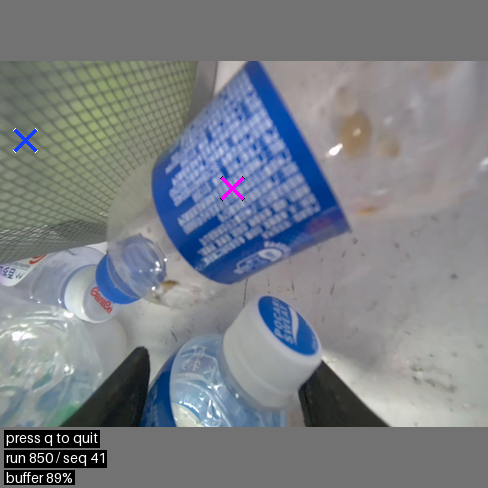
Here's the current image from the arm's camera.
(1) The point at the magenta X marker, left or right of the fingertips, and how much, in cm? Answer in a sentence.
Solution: The horizontal offset in the image from the tool tip to the point at the magenta X marker is 0.4 cm right.
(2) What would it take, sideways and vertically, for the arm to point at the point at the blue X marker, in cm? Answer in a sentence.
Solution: Before approaching the point at the blue X marker, the arm must first move 5.3 cm left and 8.5 cm up.
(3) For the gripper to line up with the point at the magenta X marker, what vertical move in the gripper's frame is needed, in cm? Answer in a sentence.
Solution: Looking through the wrist camera, the vertical separation between the gripper's forward line and the point at the magenta X marker is 7.5 cm up.
